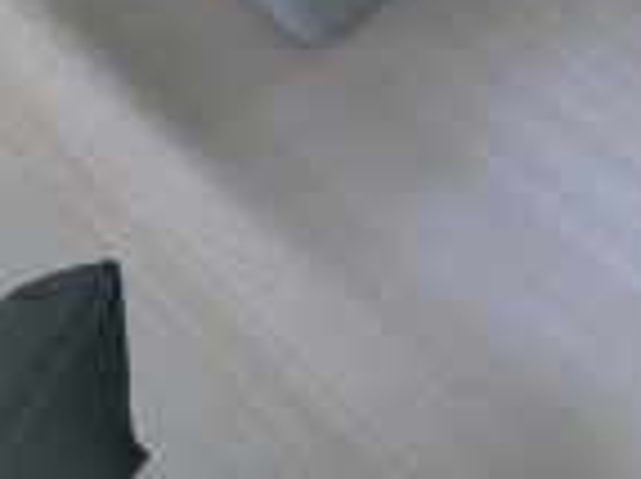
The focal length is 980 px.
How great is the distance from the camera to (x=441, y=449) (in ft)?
0.56

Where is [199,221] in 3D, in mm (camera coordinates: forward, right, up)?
(182, -22, 3)

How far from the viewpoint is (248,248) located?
0.18 m

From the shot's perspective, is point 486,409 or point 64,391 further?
point 486,409

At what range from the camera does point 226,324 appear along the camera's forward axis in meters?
0.18

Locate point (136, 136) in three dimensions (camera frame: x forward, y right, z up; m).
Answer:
(0.186, -0.034, 0.019)

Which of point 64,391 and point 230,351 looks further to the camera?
point 230,351

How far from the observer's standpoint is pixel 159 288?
181 millimetres

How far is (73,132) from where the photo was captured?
0.617 ft

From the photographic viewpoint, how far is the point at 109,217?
7.26 inches

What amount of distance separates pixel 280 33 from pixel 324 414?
0.07 meters

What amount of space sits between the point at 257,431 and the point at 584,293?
0.207 ft

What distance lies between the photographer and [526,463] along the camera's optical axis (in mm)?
167

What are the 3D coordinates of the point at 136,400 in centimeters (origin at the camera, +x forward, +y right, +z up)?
(17.8, -3.3, -2.9)

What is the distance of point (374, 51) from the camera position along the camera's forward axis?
181 millimetres

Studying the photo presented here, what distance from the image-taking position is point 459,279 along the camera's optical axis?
0.17m

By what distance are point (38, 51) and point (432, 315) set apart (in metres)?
0.09

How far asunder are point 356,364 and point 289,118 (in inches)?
1.86

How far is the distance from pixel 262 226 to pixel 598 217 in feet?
0.20

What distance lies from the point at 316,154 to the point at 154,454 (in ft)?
0.20

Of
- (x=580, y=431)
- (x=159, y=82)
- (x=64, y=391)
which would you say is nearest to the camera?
(x=64, y=391)

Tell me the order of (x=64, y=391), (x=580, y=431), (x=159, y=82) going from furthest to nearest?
(x=159, y=82) > (x=580, y=431) > (x=64, y=391)
